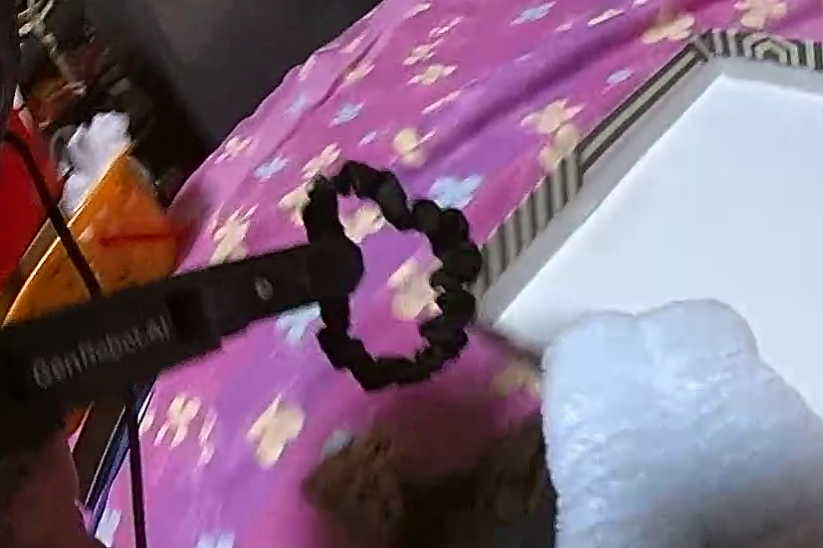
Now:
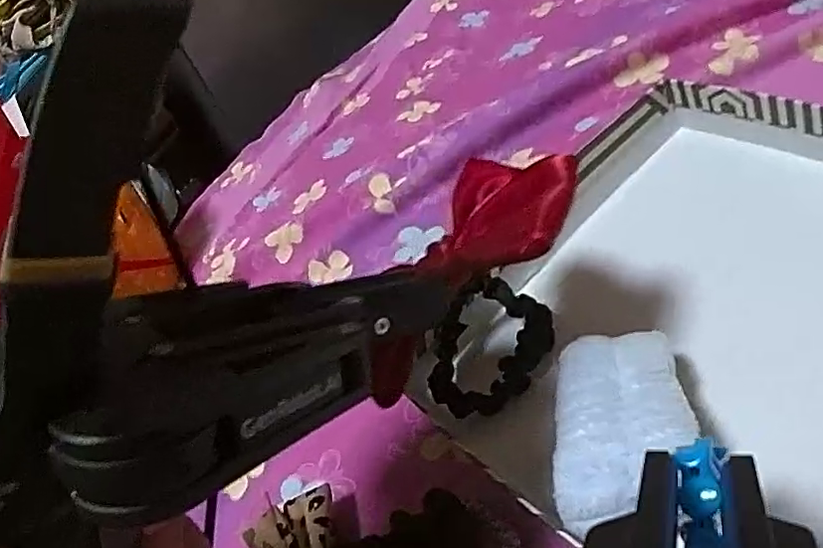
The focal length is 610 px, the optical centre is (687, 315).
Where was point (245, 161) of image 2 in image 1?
[240, 136]
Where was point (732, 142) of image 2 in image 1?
[772, 88]
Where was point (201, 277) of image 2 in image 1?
[205, 248]
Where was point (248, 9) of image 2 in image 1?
out of view
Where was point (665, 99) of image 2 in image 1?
[706, 48]
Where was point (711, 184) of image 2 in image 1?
[759, 125]
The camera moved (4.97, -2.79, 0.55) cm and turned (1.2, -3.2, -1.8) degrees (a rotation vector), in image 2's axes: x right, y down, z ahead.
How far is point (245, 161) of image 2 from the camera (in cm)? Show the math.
Match in image 1: (240, 136)
Lens distortion: too large to triangulate
Estimated depth ≈ 57.4 cm
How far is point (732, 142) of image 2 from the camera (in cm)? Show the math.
Match in image 1: (772, 88)
Lens distortion: too large to triangulate
Estimated depth ≈ 34.0 cm
